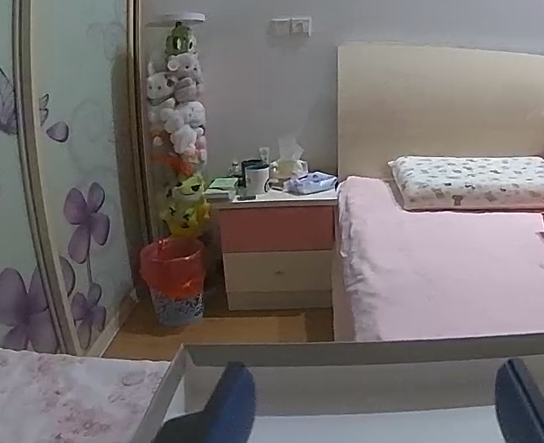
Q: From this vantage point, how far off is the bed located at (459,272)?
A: 3.8 feet
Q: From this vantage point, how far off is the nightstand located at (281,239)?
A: 6.1 feet
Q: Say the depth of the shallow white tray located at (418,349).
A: 0.9 feet
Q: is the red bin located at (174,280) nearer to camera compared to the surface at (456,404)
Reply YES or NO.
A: NO
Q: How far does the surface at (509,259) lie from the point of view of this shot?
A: 3.9 feet
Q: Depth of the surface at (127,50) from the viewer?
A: 6.5 feet
